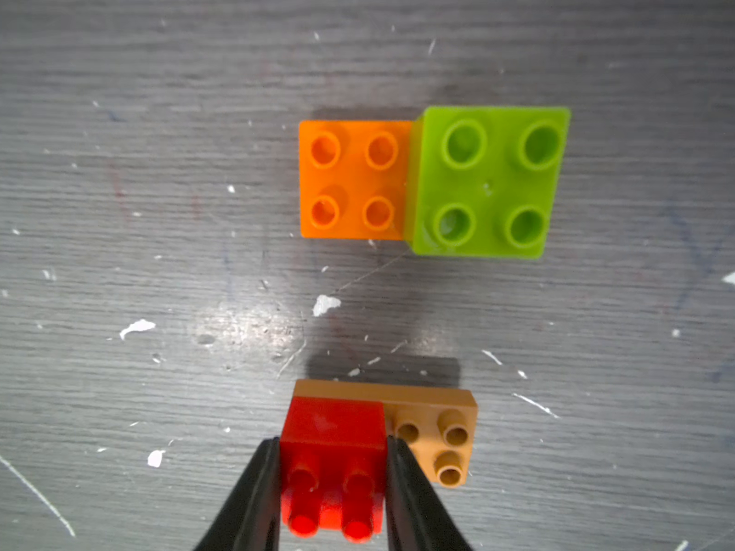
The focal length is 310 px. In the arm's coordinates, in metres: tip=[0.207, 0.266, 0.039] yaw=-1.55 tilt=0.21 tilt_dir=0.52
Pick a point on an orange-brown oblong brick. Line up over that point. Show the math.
Orange-brown oblong brick: pixel (439, 430)
Going straight down, the gripper lands at: (344, 452)
Offset right in the image ≈ 0.031 m
Offset up in the image ≈ 0.001 m
Image right, in the arm's axes = (cos(yaw), sin(yaw)) = (cos(-1.55), sin(-1.55)) = (0.021, -1.000)
Image up, in the arm's axes = (-sin(yaw), cos(yaw)) = (1.000, 0.021)
Move = offset right × image right + offset up × image up = 0.031 × (0.021, -1.000) + 0.001 × (1.000, 0.021) = (0.002, -0.031) m
New position = tip + move = (0.207, 0.266) + (0.002, -0.031) = (0.209, 0.235) m
Distance to move = √(0.002² + (-0.031)²) = 0.031 m
Lined up before the move (within 0.02 m)? 0.031 ≥ 0.02, so no
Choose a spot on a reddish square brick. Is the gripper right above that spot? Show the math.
Reddish square brick: pixel (331, 421)
Going straight down, the gripper lands at: (344, 452)
Offset right in the image ≈ -0.004 m
Offset up in the image ≈ 0.009 m
Image right, in the arm's axes = (cos(yaw), sin(yaw)) = (cos(-1.55), sin(-1.55)) = (0.021, -1.000)
Image up, in the arm's axes = (-sin(yaw), cos(yaw)) = (1.000, 0.021)
Move = offset right × image right + offset up × image up = -0.004 × (0.021, -1.000) + 0.009 × (1.000, 0.021) = (0.009, 0.004) m
New position = tip + move = (0.207, 0.266) + (0.009, 0.004) = (0.216, 0.270) m
Distance to move = √(0.009² + 0.004²) = 0.010 m
Lined up (within 0.02 m)? 0.010 < 0.02, so yes
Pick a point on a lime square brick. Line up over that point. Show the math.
Lime square brick: pixel (489, 181)
Going straight down, the gripper lands at: (344, 452)
Offset right in the image ≈ 0.033 m
Offset up in the image ≈ 0.075 m
Image right, in the arm's axes = (cos(yaw), sin(yaw)) = (cos(-1.55), sin(-1.55)) = (0.021, -1.000)
Image up, in the arm's axes = (-sin(yaw), cos(yaw)) = (1.000, 0.021)
Move = offset right × image right + offset up × image up = 0.033 × (0.021, -1.000) + 0.075 × (1.000, 0.021) = (0.076, -0.031) m
New position = tip + move = (0.207, 0.266) + (0.076, -0.031) = (0.283, 0.235) m
Distance to move = √(0.076² + (-0.031)²) = 0.082 m
Lined up before the move (within 0.02 m)? 0.082 ≥ 0.02, so no
